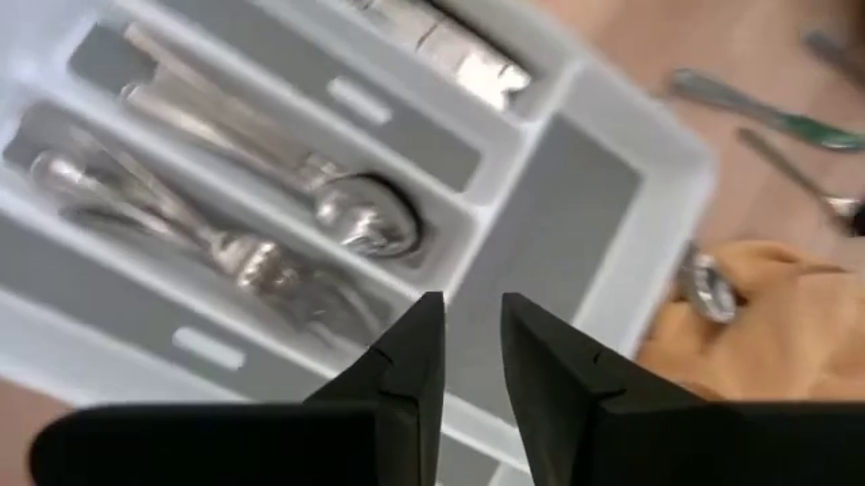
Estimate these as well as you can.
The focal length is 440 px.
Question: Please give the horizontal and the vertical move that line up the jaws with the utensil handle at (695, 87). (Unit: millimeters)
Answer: Right 200 mm, then up 50 mm

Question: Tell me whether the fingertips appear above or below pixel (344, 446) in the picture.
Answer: Above

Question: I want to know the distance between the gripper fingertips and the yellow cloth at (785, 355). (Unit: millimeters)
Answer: 313 mm

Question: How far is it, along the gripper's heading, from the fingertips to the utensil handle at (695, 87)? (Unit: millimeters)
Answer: 271 mm

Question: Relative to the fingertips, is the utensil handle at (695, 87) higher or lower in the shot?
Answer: Higher

